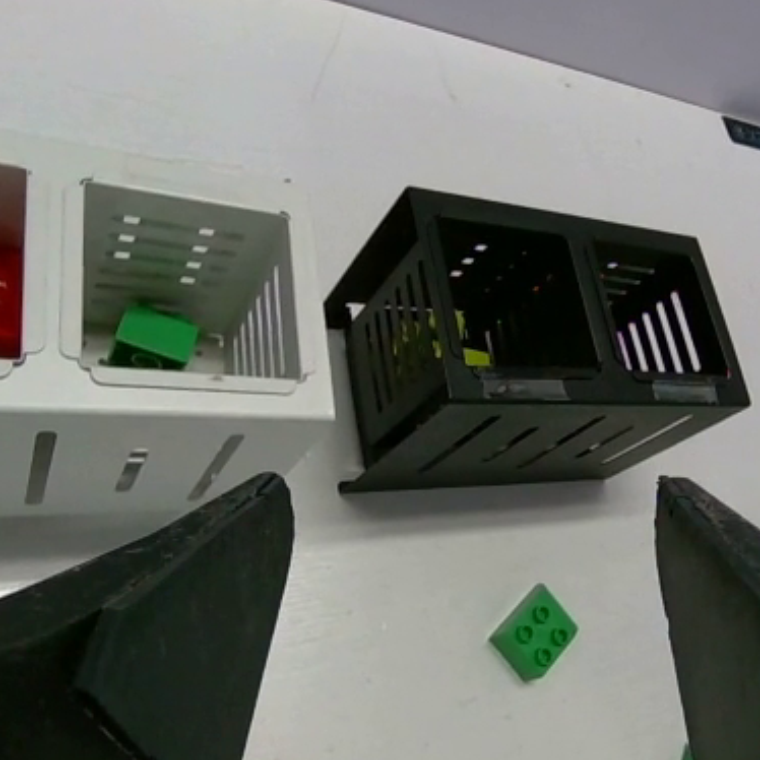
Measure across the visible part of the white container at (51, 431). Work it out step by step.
Physical size ≈ 14.8 cm
Edges: (98, 149), (98, 513)
Size in pixels = 513 - 149 = 364 px
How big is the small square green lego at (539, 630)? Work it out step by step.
Physical size ≈ 4.2 cm
Edges: (508, 662), (561, 608)
Size in pixels = √((561 - 508)² + (662 - 608)²) = 76 px
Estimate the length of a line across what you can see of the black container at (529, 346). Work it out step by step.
Physical size ≈ 21.1 cm
Edges: (345, 342), (725, 323)
Size in pixels = √((725 - 345)² + (342 - 323)²) = 380 px
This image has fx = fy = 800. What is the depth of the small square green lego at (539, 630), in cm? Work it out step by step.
Depth = focal length · physical size / size in pixels = 800 · 4.2 / 76 = 44.2 cm
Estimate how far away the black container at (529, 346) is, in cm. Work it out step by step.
Depth = focal length · physical size / size in pixels = 800 · 21.1 / 380 = 44.4 cm
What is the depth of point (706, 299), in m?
0.447
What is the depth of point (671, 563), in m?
0.133
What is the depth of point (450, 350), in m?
0.337
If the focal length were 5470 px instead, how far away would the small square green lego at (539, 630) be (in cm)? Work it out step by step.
Depth = focal length · physical size / size in pixels = 5470 · 4.2 / 76 = 302.3 cm
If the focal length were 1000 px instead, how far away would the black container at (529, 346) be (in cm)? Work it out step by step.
Depth = focal length · physical size / size in pixels = 1000 · 21.1 / 380 = 55.5 cm
